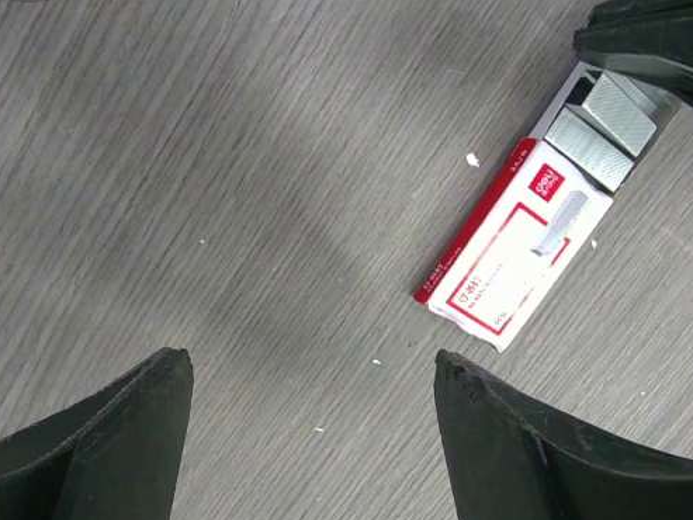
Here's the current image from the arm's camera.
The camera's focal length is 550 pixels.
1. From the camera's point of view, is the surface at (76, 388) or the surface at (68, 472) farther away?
Of the surface at (68, 472) and the surface at (76, 388), the one sitting further away is the surface at (76, 388).
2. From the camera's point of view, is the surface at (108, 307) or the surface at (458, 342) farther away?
Of the surface at (458, 342) and the surface at (108, 307), the one sitting further away is the surface at (458, 342).
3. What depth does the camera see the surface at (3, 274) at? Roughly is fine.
The camera sees the surface at (3, 274) at a depth of 17 centimeters.
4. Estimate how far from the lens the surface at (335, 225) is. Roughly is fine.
The camera is separated from the surface at (335, 225) by 19 centimeters.
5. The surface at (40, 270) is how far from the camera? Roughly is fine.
From the lens, the surface at (40, 270) is about 17 centimeters away.
